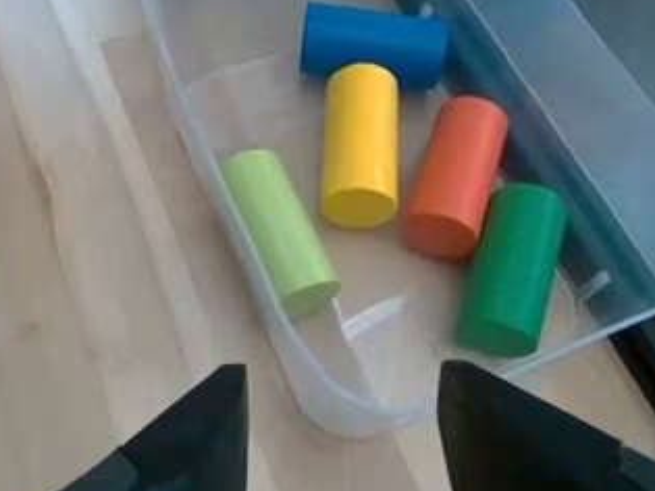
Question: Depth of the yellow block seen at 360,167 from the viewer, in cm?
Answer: 26.1

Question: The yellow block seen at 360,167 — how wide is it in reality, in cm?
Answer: 2.9

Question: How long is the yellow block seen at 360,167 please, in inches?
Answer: 2.7

